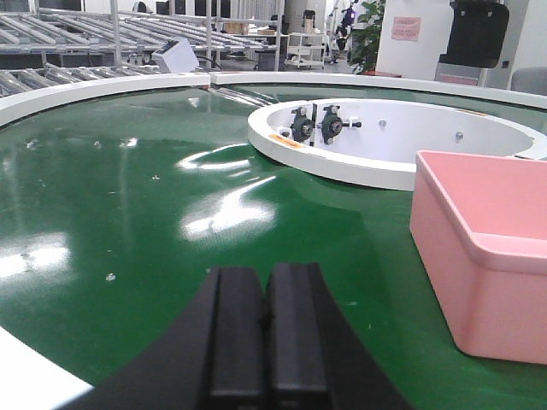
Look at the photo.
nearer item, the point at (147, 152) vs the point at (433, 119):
the point at (147, 152)
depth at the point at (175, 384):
0.073 meters
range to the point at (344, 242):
0.492 meters
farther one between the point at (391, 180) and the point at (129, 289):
the point at (391, 180)
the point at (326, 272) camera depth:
0.432 meters
